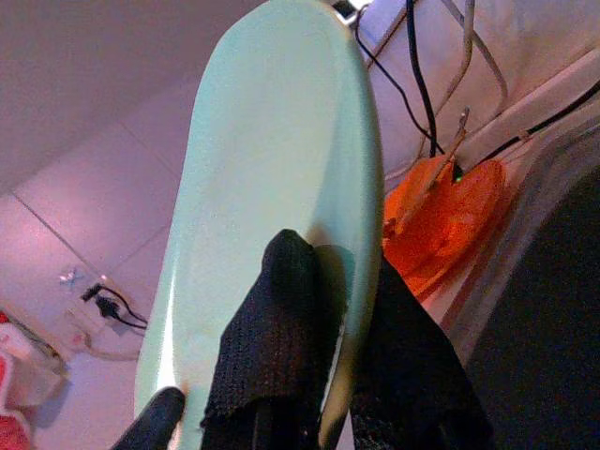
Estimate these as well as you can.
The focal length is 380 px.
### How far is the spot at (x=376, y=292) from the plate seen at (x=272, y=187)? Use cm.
I'd say 8.2 centimeters.

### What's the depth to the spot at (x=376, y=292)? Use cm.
The depth is 6.8 centimeters.

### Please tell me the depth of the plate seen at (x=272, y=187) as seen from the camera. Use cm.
I'd say 14.1 centimeters.

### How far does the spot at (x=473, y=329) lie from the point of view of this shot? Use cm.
The camera is 25.3 centimeters from the spot at (x=473, y=329).

